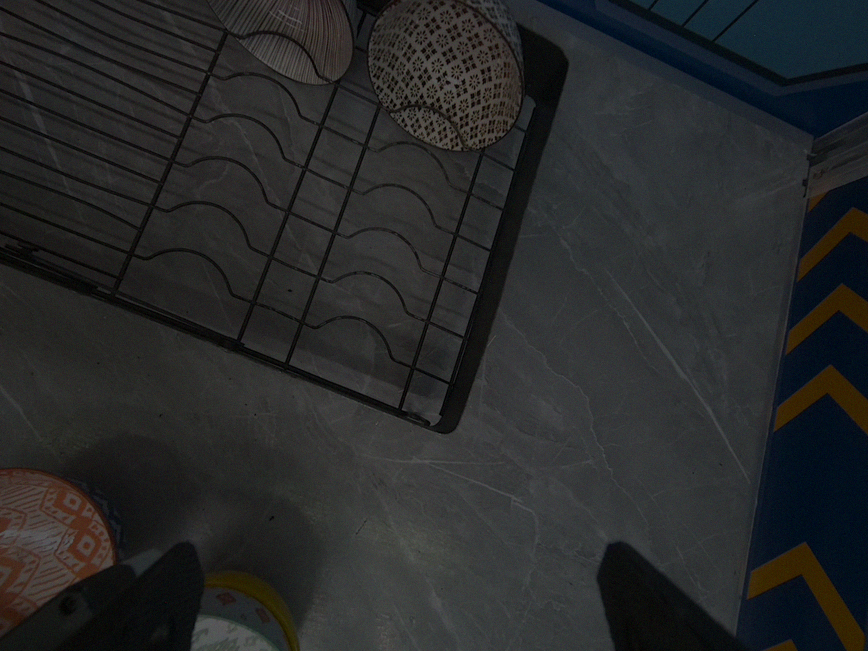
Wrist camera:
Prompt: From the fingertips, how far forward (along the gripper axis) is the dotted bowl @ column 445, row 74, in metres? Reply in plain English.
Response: The fingertips would draw even with the dotted bowl @ column 445, row 74 after a forward move of 0.297 metres.

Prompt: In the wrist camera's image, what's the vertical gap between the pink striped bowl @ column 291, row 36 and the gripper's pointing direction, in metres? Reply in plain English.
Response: The up/down offset of the pink striped bowl @ column 291, row 36 from the tool axis, in the end effector's frame, is 0.148 metres up.

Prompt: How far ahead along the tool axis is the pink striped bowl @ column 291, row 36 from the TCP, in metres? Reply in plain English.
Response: In the gripper's forward direction, the gap from the tips to the pink striped bowl @ column 291, row 36 measures 0.319 metres.

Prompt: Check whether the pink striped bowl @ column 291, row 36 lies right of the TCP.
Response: No

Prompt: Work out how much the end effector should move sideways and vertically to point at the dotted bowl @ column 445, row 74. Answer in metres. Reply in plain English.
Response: Pointing the fingers straight at the dotted bowl @ column 445, row 74 calls for a shift of 0.034 metres right and 0.122 metres up.

